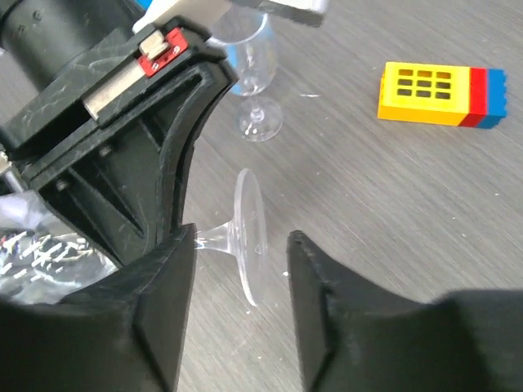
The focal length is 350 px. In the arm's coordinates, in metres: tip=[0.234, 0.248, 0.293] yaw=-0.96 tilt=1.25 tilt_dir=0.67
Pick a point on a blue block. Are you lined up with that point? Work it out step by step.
Blue block: pixel (496, 91)
Where the gripper would land if lowered vertically: (282, 295)
Gap right in the image ≈ 0.260 m
Gap up in the image ≈ 0.223 m
Image right, in the arm's axes = (cos(yaw), sin(yaw)) = (cos(-0.96), sin(-0.96)) = (0.574, -0.819)
Image up, in the arm's axes = (-sin(yaw), cos(yaw)) = (0.819, 0.574)
Move = gap right × image right + gap up × image up = 0.260 × (0.574, -0.819) + 0.223 × (0.819, 0.574) = (0.332, -0.085) m
New position = tip + move = (0.234, 0.248) + (0.332, -0.085) = (0.566, 0.163) m
Distance to move = √(0.332² + (-0.085)²) = 0.343 m
Lined up (within 0.02 m)? 0.343 ≥ 0.02, so no
